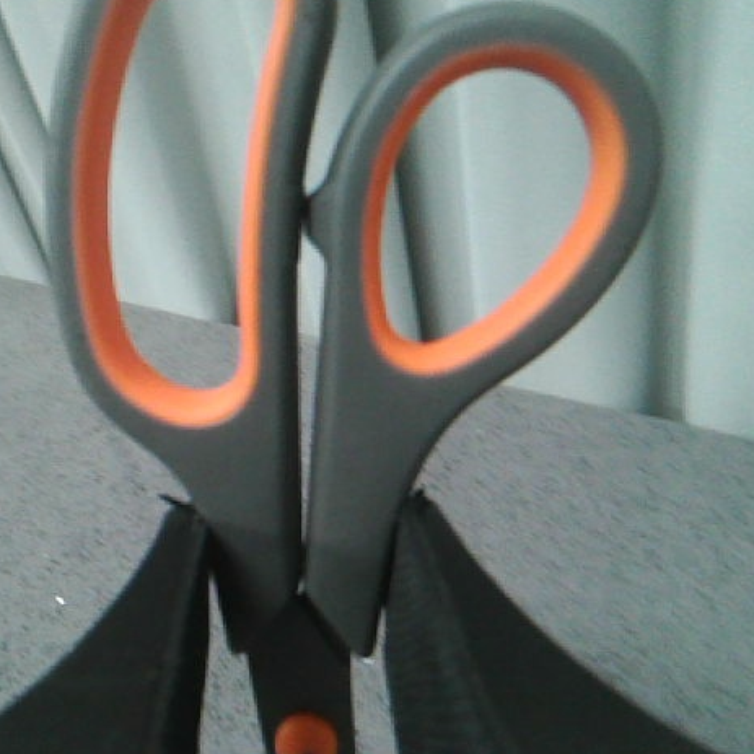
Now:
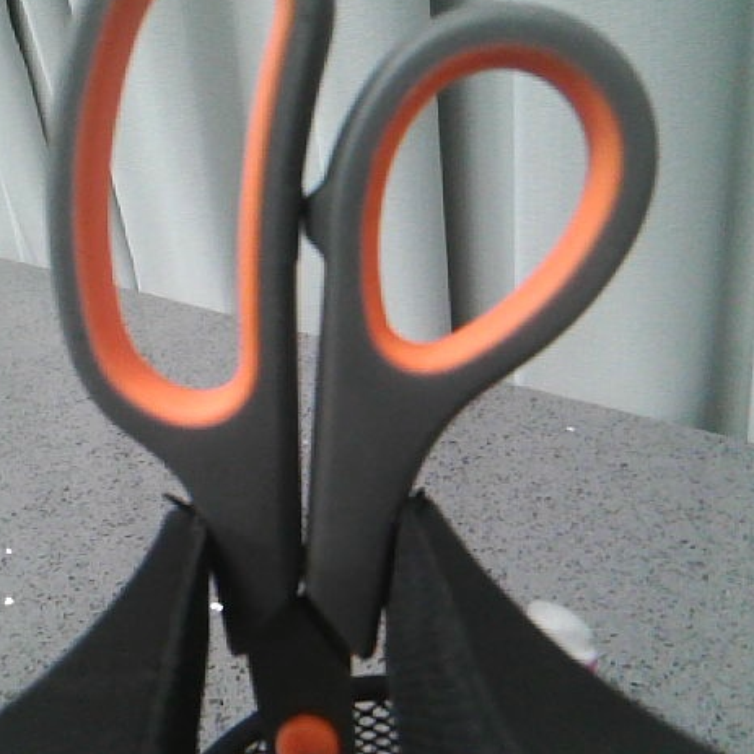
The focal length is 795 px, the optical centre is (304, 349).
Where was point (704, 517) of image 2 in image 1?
[654, 506]
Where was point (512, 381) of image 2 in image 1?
hidden
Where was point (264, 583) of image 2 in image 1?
moved
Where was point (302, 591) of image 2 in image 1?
moved
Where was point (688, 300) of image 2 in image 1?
[630, 304]
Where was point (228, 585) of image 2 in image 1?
on the gripper
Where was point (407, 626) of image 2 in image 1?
on the gripper
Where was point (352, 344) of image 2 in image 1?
moved
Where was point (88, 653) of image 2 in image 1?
on the gripper
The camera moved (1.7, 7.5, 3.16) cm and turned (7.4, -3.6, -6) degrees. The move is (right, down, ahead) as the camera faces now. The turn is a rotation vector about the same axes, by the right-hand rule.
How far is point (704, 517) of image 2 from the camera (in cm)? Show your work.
In image 1: (654, 506)
Lens distortion: small
Without the rotation = (654, 506) rotated by (-7.4, 3.6, 6) degrees = (705, 664)
Disparity in y = 664 - 517 = 147 px
Pixels from centre = 664 - 349 = 315 px
Depth = (focal length * move down - pixels from centre * move ahead) / disparity = (795 * 7.5 - 315 * 3.16) / 147 = (5962.5 - 995.4) / 147 = 4967.1 / 147 = 33.8 cm
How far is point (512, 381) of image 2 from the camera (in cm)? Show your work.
In image 1: hidden, so can't triangulate
Depth ~ 44.8 cm
